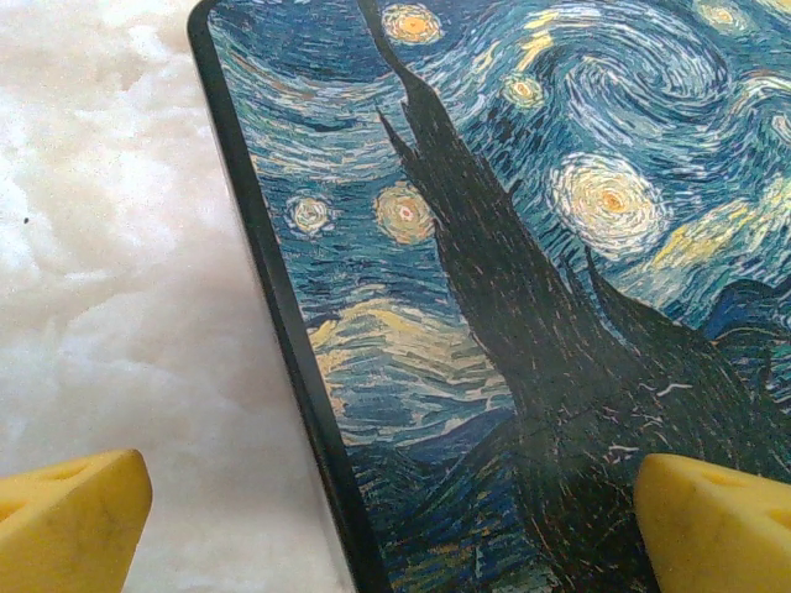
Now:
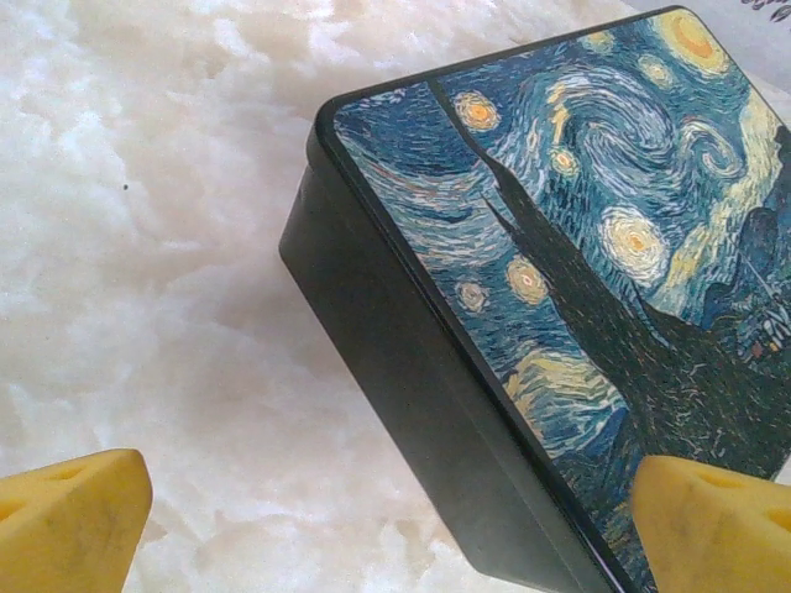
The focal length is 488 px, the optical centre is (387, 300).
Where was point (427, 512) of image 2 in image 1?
hidden
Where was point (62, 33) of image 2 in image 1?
out of view
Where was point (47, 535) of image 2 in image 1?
on the gripper
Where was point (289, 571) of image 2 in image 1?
out of view
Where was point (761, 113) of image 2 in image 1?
out of view
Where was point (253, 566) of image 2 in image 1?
out of view
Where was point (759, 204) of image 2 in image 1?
out of view
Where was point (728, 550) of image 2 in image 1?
on the gripper
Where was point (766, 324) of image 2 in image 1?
out of view
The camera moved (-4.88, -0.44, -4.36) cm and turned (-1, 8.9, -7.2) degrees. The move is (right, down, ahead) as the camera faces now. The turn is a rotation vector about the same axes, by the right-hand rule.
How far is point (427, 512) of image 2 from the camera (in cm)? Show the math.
Same point in image 1: hidden, so can't triangulate
Estimated depth ~ 20.1 cm
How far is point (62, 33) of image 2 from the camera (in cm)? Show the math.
Same point in image 1: out of view, so can't triangulate
Estimated depth ~ 21.6 cm
